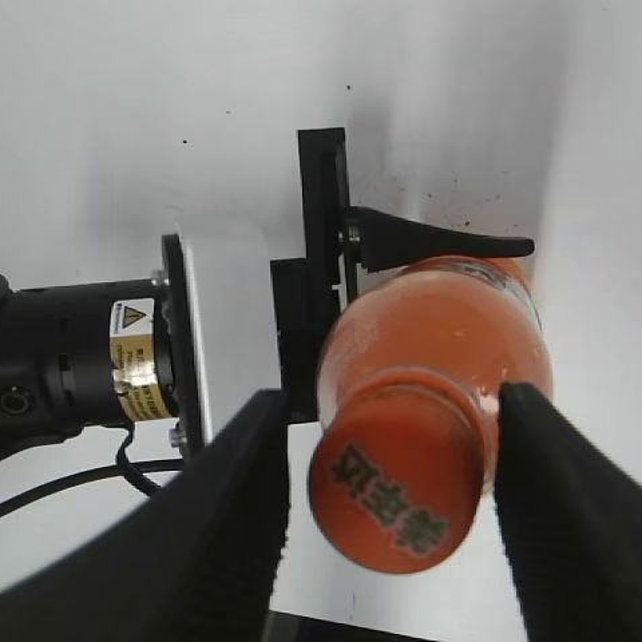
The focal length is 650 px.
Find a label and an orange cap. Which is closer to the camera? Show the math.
Label: pixel (131, 321), depth ≈ 22.5 cm
Orange cap: pixel (395, 475), depth ≈ 9.8 cm
Compare the depths: 9.8 < 22.5
Closer: orange cap
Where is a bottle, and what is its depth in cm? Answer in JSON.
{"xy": [421, 351], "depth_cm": 13.0}
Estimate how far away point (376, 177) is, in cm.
33.7
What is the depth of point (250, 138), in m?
0.344
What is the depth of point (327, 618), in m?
0.385
